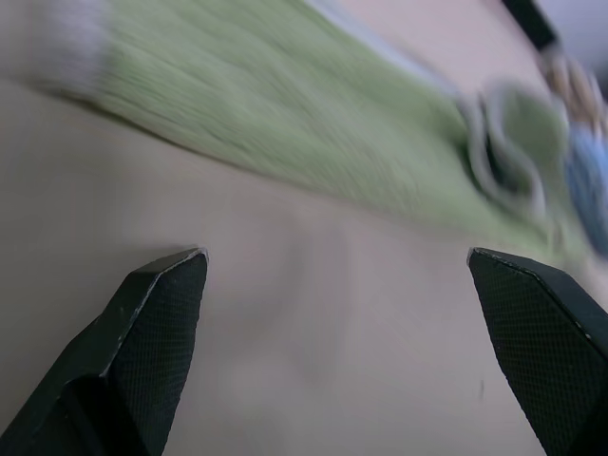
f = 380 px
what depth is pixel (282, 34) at 15.8 centimeters
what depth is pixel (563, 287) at 6.9 centimeters
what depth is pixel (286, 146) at 13.3 centimeters
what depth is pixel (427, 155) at 19.5 centimeters
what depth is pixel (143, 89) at 10.3 centimeters
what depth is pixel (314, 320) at 11.9 centimeters
